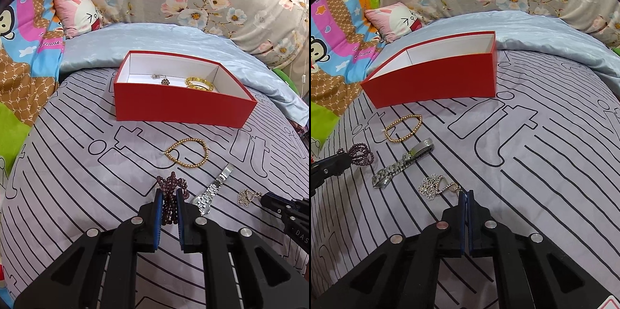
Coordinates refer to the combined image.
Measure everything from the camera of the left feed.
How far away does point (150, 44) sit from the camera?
41.1 centimetres

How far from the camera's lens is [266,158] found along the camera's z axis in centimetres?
20.8

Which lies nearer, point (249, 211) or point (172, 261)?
point (172, 261)

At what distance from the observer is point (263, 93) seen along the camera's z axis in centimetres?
40.6

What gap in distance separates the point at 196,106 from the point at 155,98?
0.201 feet

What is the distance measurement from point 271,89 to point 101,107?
22.76 inches

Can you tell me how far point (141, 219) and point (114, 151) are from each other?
12.3cm

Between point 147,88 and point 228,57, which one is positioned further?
point 228,57

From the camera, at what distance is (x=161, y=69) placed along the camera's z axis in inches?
12.38

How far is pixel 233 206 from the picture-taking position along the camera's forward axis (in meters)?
0.158

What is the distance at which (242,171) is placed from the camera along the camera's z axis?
189 millimetres

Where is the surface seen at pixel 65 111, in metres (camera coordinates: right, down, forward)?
(-0.164, -0.078, 0.224)

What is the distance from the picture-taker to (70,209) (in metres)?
0.138

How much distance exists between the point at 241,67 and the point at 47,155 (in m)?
0.674

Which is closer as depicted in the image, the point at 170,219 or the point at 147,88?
the point at 170,219

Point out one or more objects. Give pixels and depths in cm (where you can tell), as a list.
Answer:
- small pendant (159, 76): 32.3 cm
- yellow bangle (199, 83)
- gold bead bracelet (188, 153)
- striped grey bedspread (73, 180): 15.7 cm
- purple bead bracelet (171, 184)
- red box (180, 107): 20.3 cm

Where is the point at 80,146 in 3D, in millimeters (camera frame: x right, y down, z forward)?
(-104, -10, 185)

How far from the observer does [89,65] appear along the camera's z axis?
1.019 feet
